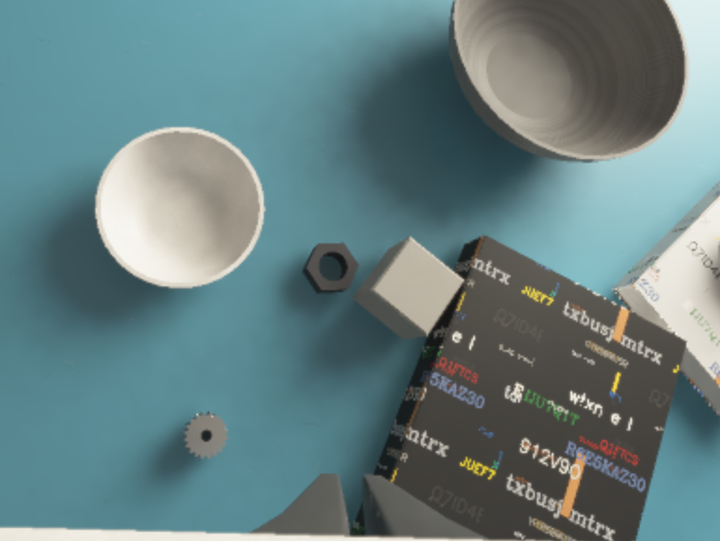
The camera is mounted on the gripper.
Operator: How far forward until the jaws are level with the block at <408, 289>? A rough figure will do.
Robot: 0.27 metres
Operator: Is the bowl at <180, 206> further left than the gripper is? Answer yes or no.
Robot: Yes
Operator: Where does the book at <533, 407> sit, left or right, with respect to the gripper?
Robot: Right
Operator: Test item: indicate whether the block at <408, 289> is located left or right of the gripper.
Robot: Right
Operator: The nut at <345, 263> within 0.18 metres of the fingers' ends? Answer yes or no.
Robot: No
